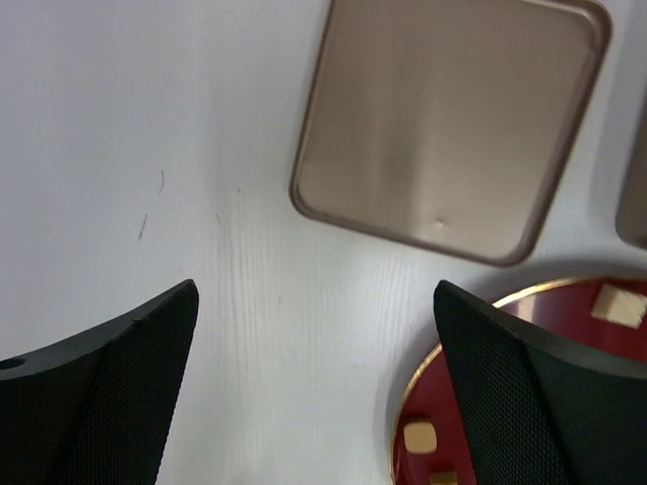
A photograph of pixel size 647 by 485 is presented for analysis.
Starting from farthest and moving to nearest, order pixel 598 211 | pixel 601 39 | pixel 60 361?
pixel 598 211 → pixel 601 39 → pixel 60 361

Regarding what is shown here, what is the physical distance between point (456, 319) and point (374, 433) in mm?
252

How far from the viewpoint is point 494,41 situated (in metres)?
0.268

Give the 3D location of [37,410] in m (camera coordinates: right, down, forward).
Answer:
(-0.048, 0.028, 0.066)

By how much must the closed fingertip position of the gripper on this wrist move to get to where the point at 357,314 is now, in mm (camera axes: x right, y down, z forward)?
(30, 38, 168)

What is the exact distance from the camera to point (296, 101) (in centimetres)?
28.9

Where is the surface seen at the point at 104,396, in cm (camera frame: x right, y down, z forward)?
(-4.8, 3.3, 8.6)

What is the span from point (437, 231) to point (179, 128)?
210 mm

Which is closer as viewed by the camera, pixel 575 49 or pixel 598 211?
pixel 575 49

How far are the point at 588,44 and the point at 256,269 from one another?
0.928ft

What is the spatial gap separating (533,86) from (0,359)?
499 millimetres

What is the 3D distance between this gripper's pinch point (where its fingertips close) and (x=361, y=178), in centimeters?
16.3

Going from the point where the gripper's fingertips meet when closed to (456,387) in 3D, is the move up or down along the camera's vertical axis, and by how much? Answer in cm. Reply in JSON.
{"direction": "down", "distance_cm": 2.8}

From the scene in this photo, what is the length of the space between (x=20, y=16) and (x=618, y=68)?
1.417 ft

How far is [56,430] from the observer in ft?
0.230

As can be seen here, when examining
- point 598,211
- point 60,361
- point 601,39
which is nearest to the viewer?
point 60,361

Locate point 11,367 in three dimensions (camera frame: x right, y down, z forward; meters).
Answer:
(-0.060, 0.023, 0.075)

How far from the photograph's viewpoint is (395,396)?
1.080 feet

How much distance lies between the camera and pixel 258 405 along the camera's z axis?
34.3cm

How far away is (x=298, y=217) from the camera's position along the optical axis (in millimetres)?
306

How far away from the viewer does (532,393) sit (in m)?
0.083

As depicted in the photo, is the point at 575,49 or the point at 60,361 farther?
the point at 575,49

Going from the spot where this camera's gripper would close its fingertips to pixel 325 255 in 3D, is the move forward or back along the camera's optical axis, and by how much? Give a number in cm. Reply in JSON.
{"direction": "forward", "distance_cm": 16.1}

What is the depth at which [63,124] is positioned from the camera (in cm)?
31.0

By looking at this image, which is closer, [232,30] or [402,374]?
[232,30]

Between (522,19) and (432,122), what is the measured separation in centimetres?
8.7

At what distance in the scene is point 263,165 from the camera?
0.301 metres
